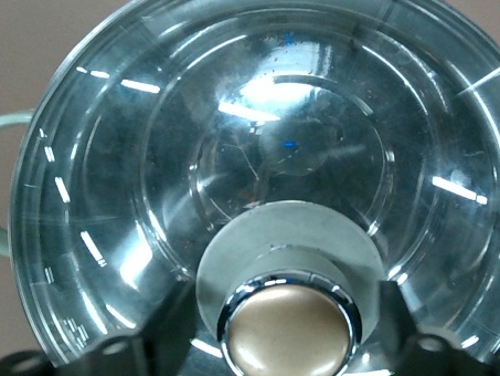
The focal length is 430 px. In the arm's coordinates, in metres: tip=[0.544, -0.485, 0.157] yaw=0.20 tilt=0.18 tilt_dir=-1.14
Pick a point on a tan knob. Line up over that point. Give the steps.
Tan knob: pixel (287, 337)
Spot straight below the gripper: (286, 299)
Gap right in the picture ≈ 0.001 m
Gap up in the picture ≈ 0.007 m (measured parallel to the ground, though from here the point appears below the landing spot)
Picture right, in the arm's axes = (cos(yaw), sin(yaw)) = (cos(0.20), sin(0.20)) = (0.980, 0.199)
Picture up, in the arm's axes = (-sin(yaw), cos(yaw)) = (-0.199, 0.980)
Move = gap right · picture right + gap up · picture up = 0.001 · (0.980, 0.199) + 0.007 · (-0.199, 0.980) = (0.000, 0.007) m
Target = tip + move = (0.544, -0.485) + (0.000, 0.007) = (0.544, -0.478) m
Length of the move = √(0.000² + 0.007²) = 0.007 m
Lined up to begin with (within 0.02 m)? 0.007 < 0.02, so yes
